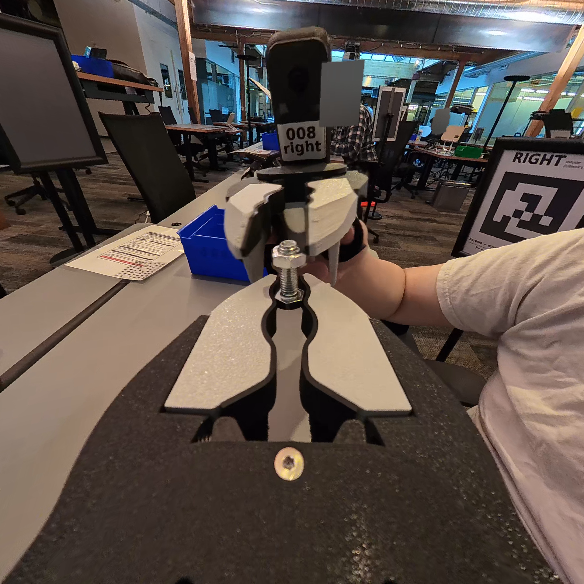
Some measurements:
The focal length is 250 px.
The estimated distance from pixel [12, 11] to the blue bin at [205, 249] is 775.2 cm.
The estimated distance from pixel [464, 292] to the printed sheet at [132, 249] is 72.0 cm.
The estimated distance from the hex nut at [289, 257] to the marker sign at [534, 202] is 74.4 cm.
The estimated distance from the silver bolt at [288, 284] to pixel [564, 85] is 735.1 cm.
The estimated distance from pixel [22, 85] to the grey table at [79, 331] is 68.1 cm.
The estimated distance from pixel [39, 185] to pixel [326, 471] is 400.3 cm.
